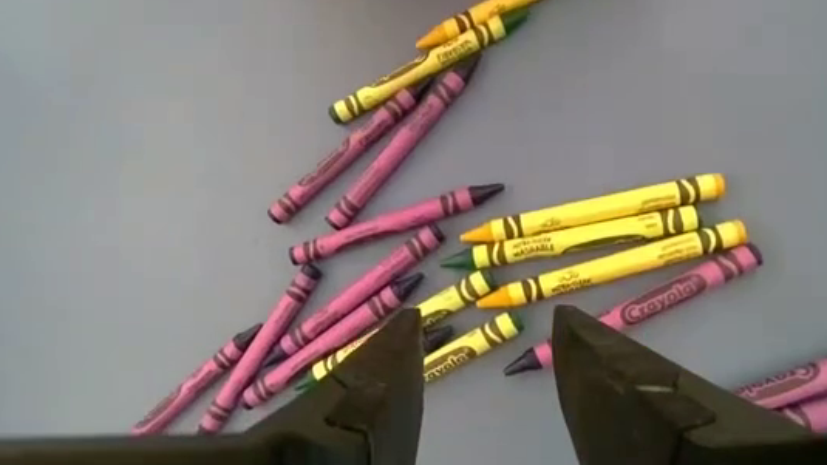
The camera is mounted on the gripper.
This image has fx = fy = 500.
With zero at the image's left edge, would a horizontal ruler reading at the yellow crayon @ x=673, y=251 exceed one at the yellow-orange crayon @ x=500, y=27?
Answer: yes
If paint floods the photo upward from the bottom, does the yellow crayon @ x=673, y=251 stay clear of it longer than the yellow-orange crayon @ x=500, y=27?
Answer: no
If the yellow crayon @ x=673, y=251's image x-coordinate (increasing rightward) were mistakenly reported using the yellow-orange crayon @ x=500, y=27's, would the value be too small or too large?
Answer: too small
